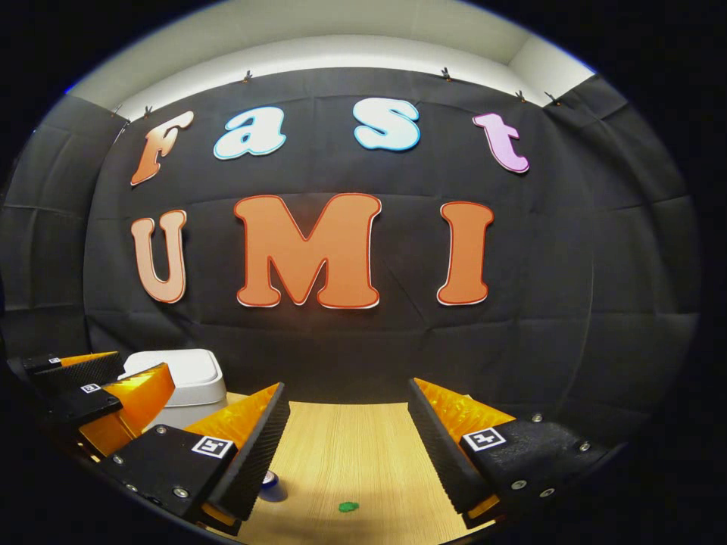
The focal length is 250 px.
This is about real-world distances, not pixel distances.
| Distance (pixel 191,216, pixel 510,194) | 976 millimeters. |
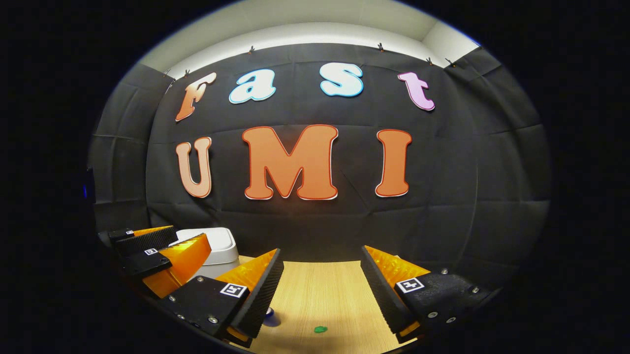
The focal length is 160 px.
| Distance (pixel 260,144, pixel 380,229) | 645 millimeters. |
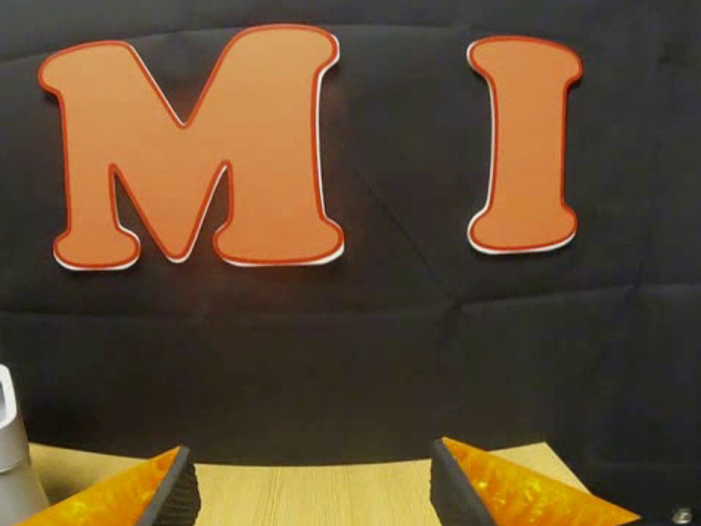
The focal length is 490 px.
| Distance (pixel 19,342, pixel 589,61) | 937 millimeters. |
